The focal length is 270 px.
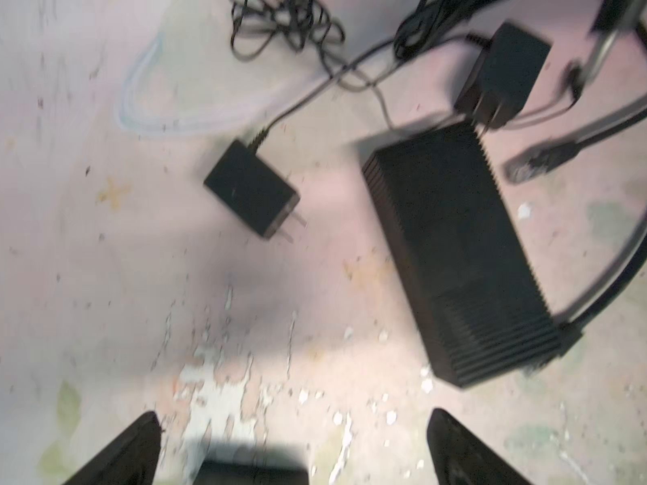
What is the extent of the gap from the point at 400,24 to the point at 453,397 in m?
0.25

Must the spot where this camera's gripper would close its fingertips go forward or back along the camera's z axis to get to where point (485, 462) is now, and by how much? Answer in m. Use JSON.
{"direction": "back", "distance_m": 0.020}

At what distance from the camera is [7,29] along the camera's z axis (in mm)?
189

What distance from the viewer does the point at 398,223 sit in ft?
0.56

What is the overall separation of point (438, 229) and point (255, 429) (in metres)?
0.16

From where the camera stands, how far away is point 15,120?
178 mm

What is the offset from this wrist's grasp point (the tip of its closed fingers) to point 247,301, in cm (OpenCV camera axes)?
(-4.0, -2.1, 8.7)

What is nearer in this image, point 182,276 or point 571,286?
point 182,276

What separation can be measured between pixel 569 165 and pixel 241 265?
0.24 metres

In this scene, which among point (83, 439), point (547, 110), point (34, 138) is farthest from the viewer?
point (547, 110)

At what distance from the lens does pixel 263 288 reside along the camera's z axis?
0.18m

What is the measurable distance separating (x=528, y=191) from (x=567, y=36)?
0.12 meters

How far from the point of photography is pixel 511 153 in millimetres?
218

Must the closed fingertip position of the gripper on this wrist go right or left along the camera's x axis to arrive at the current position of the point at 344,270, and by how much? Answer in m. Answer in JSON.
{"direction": "right", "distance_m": 0.025}

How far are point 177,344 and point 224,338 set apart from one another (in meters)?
0.03

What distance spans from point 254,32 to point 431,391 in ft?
0.88

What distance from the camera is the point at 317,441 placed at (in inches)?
6.52

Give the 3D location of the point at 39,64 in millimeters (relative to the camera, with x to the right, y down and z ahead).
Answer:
(-211, -124, 187)

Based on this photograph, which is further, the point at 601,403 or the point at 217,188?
the point at 601,403

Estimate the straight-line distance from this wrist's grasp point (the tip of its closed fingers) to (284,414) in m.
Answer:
0.09

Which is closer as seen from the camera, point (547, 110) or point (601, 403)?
point (601, 403)

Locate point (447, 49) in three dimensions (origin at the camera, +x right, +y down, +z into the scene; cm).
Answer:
(9.0, -13.2, 22.7)

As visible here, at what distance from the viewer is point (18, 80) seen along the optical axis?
18.3 cm

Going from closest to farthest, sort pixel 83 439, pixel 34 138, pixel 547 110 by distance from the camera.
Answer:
pixel 83 439 < pixel 34 138 < pixel 547 110

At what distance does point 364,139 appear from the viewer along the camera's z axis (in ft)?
0.68

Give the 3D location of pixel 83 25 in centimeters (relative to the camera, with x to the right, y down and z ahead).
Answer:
(-18.1, -15.2, 19.7)

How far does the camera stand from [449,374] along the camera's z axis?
16.3 centimetres
